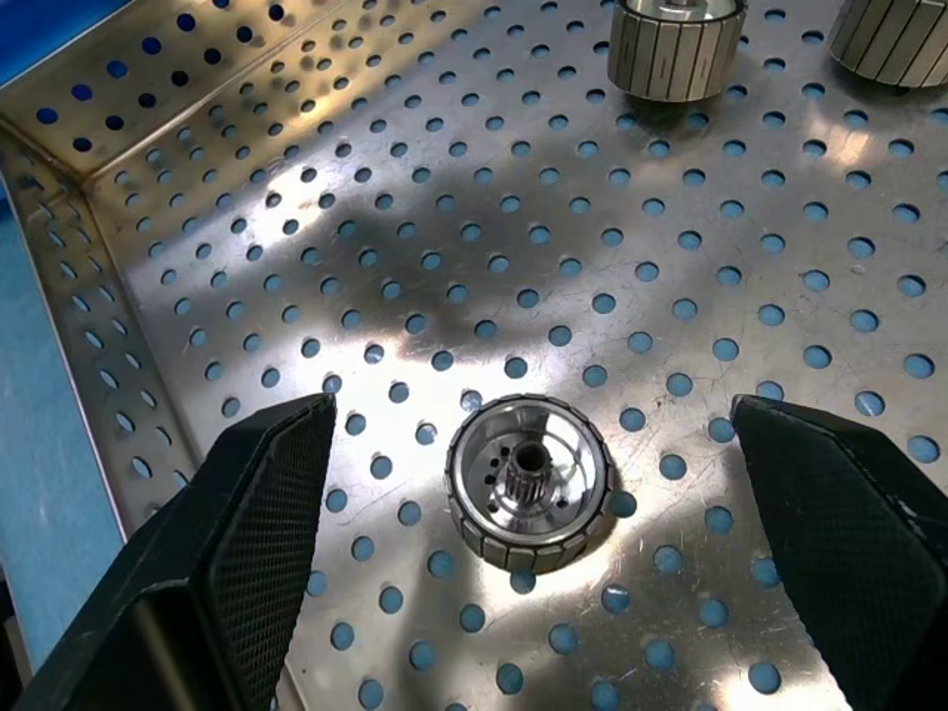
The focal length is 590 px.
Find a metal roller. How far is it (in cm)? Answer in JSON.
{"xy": [673, 48], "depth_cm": 14.9}
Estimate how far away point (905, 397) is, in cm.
12.7
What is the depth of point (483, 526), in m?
0.121
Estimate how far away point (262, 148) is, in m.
0.204
